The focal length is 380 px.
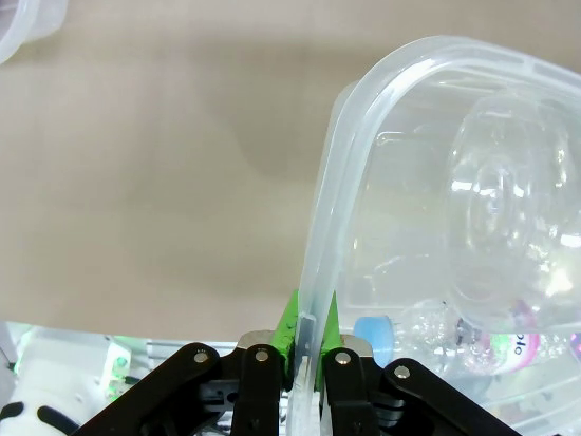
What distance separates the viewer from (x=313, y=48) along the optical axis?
26.8 cm

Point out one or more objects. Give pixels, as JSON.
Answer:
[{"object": "blue-capped bottle", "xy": [374, 334]}, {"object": "big clear bottle", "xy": [509, 225]}]

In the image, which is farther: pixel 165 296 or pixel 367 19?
pixel 165 296

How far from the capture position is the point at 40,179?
0.27m

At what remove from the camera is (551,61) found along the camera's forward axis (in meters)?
0.29

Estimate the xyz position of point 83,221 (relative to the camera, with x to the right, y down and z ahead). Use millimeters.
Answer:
(-177, 2, 296)

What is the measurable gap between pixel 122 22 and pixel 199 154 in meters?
0.12

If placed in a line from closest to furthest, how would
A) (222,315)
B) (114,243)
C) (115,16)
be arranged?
(115,16)
(114,243)
(222,315)

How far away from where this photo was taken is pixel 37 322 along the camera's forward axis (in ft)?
1.09

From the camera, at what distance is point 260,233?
32.6 centimetres

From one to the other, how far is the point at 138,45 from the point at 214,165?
111 mm

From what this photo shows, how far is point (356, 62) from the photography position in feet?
0.91

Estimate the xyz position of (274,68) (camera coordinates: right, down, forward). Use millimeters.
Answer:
(-12, -111, 270)

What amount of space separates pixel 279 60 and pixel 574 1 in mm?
319

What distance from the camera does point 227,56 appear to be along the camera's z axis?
0.26 meters

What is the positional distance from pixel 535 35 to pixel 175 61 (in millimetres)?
322

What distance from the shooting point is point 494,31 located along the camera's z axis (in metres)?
0.28

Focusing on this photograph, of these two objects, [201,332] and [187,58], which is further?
[201,332]
